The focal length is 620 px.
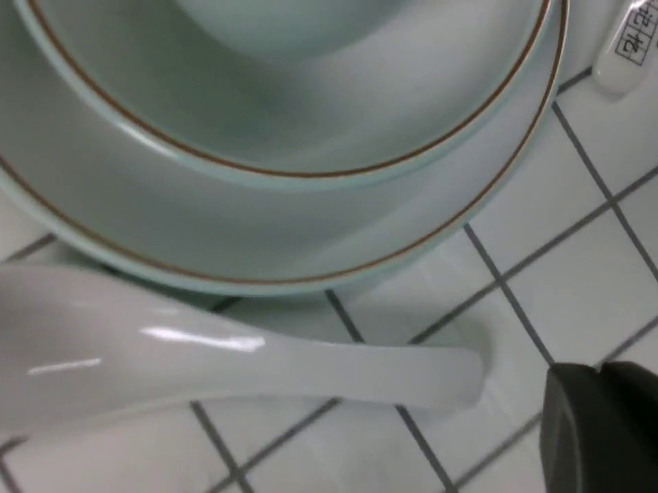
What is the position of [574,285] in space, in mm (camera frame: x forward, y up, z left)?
(207, -13, -83)

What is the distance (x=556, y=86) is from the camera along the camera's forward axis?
204mm

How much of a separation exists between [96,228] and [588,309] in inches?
6.19

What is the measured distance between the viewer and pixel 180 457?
6.82 inches

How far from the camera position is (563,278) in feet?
0.68

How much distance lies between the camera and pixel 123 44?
0.17 meters

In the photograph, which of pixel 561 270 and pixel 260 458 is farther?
pixel 561 270

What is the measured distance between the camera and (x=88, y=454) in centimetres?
16.9

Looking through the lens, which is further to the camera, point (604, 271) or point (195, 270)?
point (604, 271)

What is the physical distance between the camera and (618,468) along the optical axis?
0.271 ft

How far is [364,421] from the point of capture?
18.5cm

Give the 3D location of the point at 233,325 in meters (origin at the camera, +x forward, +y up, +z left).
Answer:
(0.181, -0.023, 0.028)

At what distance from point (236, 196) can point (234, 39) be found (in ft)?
0.15

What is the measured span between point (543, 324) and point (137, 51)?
0.490 feet

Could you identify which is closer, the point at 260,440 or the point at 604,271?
the point at 260,440

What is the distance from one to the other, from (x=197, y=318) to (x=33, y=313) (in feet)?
0.14

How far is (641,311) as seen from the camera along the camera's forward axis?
211mm
